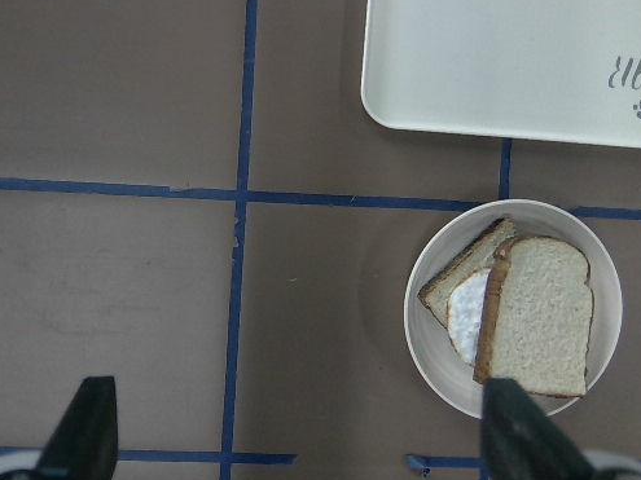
Along the tool's pointing axis, how far past the tip is the plate @ column 427, row 317?
A) 372 millimetres
B) 775 millimetres
Answer:
A
Sideways, where's the plate @ column 427, row 317 compared to the fingertips?
A) 150 millimetres left
B) 150 millimetres right
Answer:
B
